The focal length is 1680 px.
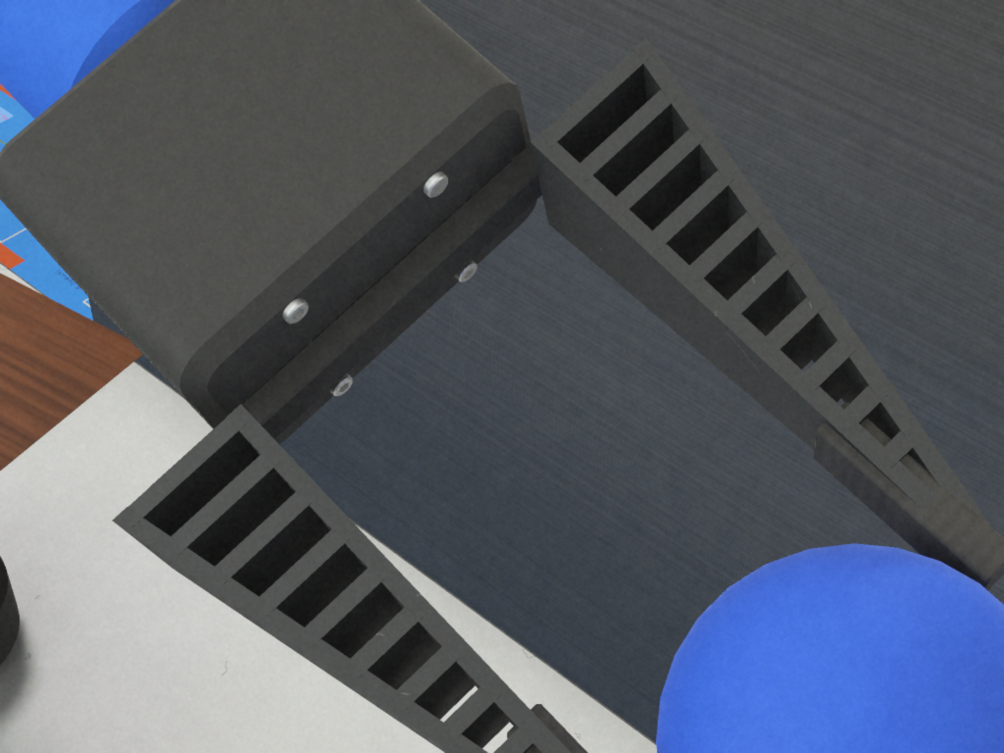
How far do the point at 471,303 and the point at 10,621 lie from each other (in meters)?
0.433

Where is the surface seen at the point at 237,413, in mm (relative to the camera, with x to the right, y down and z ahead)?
(-46, 6, 293)

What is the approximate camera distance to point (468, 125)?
30.0cm

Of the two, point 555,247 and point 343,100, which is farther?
point 555,247

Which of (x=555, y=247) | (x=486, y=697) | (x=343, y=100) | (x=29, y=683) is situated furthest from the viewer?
(x=555, y=247)

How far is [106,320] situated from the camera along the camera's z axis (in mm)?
1503

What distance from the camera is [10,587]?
73.7cm

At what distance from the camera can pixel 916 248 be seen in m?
0.803

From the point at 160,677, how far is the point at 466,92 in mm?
492

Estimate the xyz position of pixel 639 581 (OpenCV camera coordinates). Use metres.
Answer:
(0.092, 0.137, 1.122)

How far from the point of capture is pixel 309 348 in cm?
30.9

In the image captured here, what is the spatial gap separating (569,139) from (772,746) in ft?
0.385

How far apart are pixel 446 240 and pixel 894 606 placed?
10.9cm

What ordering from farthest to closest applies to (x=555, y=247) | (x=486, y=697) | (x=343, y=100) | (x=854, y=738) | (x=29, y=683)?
(x=555, y=247)
(x=29, y=683)
(x=343, y=100)
(x=486, y=697)
(x=854, y=738)

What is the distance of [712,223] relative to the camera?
30.8 cm

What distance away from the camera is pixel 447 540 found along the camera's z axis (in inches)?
50.29

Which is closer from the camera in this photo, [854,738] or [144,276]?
[854,738]

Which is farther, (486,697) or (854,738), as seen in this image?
(486,697)

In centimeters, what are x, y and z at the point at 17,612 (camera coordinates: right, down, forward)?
(-21.6, 10.5, 74.8)

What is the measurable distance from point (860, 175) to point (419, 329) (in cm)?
41.9

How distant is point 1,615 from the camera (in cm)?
72.4

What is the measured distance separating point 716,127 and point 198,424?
302 millimetres

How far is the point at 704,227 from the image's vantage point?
12.07 inches
